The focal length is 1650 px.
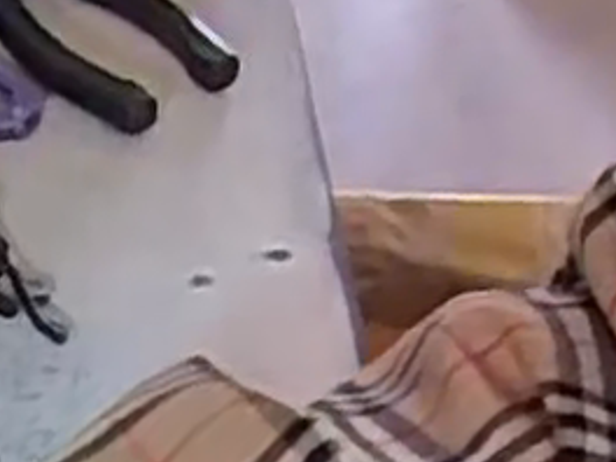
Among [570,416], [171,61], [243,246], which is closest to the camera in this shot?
[570,416]

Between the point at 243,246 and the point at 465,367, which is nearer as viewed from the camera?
the point at 465,367

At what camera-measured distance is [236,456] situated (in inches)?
11.97

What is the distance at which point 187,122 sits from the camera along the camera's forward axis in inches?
20.31

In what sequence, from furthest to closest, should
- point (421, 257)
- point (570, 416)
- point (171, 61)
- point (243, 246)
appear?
1. point (421, 257)
2. point (171, 61)
3. point (243, 246)
4. point (570, 416)

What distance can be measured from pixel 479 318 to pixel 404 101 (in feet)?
4.788

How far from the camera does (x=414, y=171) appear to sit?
1800mm

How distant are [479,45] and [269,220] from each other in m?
1.501

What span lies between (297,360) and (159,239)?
0.054 metres

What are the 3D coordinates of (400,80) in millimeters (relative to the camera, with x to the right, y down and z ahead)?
(101, -165, 1798)

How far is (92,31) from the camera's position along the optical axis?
0.543 meters

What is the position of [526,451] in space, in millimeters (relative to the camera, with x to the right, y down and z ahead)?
(41, 42, 315)

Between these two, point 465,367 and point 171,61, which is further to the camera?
point 171,61

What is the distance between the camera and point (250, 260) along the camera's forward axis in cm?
47.1

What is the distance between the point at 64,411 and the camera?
428 mm

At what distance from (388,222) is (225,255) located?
0.414 m

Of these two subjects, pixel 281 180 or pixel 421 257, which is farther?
pixel 421 257

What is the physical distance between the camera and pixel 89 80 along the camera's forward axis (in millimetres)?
521

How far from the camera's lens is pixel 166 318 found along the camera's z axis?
0.457 metres

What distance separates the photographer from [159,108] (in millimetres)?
514

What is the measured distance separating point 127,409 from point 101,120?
20.3cm

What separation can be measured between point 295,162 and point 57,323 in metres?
0.105

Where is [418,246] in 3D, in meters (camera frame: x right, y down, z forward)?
(0.060, 0.008, 0.892)
